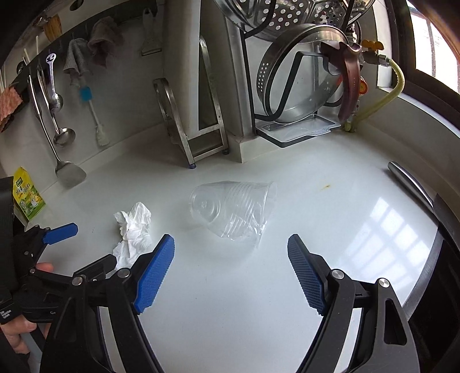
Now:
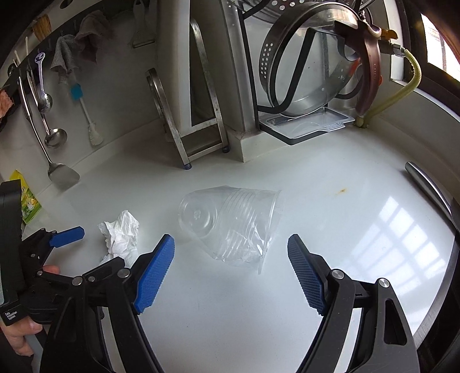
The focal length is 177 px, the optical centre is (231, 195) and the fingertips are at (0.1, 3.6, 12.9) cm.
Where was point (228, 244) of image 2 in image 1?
[231, 225]
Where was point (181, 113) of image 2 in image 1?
[190, 118]
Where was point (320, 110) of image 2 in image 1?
[309, 117]
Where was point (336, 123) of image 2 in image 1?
[323, 128]
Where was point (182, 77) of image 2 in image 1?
[191, 87]
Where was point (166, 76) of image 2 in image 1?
[174, 84]
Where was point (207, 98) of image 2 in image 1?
[210, 106]
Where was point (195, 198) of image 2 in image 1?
[203, 191]
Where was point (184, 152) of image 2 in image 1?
[190, 153]
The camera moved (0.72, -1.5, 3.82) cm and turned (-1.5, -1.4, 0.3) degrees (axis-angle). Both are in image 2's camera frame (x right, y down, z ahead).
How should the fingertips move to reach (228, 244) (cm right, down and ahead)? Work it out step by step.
Same point in image 1: (231, 225)
Lens distortion: small
With the camera's turn undone = (231, 225) rotated by (1.5, 1.4, -0.3) degrees = (235, 220)
Parallax in y = 220 - 244 = -24 px
Pixels from centre = 220 - 195 = 25 px
Depth = (focal length · move down - pixels from centre · move ahead) / parallax = (177 · (-1.5) - 25 · 3.82) / (-24) = (-265.5 - 95.5) / (-24) = -361 / (-24) = 15.0 cm
Right of the camera = (x - centre x) · depth / focal length = (228 - 231) · 15.0 / 177 = -0.3 cm
Down from the camera = (y - centre y) · depth / focal length = (244 - 195) · 15.0 / 177 = 4.2 cm
Offset = (right, down, depth) - fingertips = (-0.3, 4.2, 15.0) - (0.1, 3.6, 12.9) = (-0.4, 0.6, 2.1) cm
Would closing now pinch that exact spot? no
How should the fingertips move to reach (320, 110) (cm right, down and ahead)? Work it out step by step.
Same point in image 1: (309, 117)
Lens distortion: too large to triangulate
Estimated depth ≈ 24.9 cm
Right of the camera ≈ 15.2 cm
Down from the camera ≈ -14.7 cm
Offset = (right, down, depth) - fingertips = (15.2, -14.7, 24.9) - (0.1, 3.6, 12.9) = (15.1, -18.3, 12.0) cm
Would closing now pinch that exact spot? no
